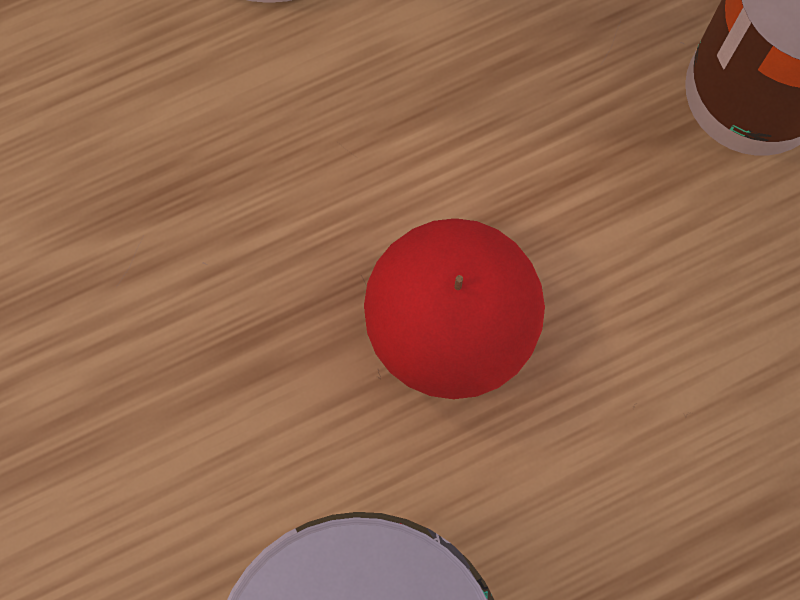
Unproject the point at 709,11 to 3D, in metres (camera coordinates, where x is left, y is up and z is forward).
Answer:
(-0.129, 0.121, 0.534)

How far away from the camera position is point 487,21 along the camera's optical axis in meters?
0.53

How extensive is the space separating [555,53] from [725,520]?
0.655 ft

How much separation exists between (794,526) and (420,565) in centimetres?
20.8

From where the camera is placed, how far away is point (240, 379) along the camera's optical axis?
49.4 centimetres

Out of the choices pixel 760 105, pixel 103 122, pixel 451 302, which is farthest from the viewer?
pixel 103 122

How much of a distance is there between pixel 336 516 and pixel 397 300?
0.11m

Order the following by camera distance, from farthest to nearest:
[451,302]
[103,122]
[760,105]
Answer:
1. [103,122]
2. [760,105]
3. [451,302]

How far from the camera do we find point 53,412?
490 millimetres

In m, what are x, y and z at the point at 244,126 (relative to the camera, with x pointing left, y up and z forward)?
(0.063, 0.071, 0.520)

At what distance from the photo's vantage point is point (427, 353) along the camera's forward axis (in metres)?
0.44

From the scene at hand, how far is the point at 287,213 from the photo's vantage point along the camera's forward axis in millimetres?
511

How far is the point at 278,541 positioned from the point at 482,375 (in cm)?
12.3

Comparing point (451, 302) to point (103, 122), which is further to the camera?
point (103, 122)

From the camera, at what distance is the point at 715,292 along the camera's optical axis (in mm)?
503

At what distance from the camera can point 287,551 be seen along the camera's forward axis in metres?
0.33

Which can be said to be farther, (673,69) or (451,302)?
(673,69)

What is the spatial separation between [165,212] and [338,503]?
5.32 inches

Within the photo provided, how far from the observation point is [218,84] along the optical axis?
52.5 cm

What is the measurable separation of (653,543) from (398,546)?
0.18 m

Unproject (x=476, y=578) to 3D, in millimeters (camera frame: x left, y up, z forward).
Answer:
(-21, -76, 348)

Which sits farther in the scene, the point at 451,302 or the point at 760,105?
the point at 760,105

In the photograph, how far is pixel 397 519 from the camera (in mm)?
352
